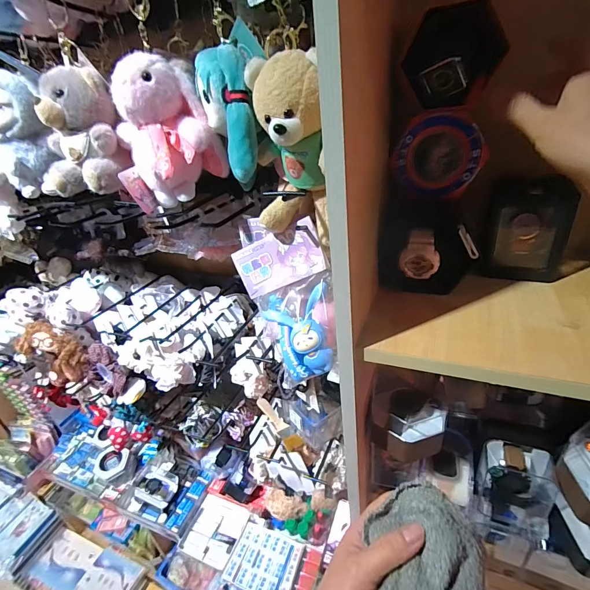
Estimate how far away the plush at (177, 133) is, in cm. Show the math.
Edge pixels: (121, 59), (190, 200)
Physical size ≈ 17.2 cm
Size in the image = √((190 - 121)² + (200 - 59)²) = 157 px
Focal length ≈ 340 px
Depth = focal length × physical size / size in the image = 340 × 17.2 / 157 = 37.2 cm
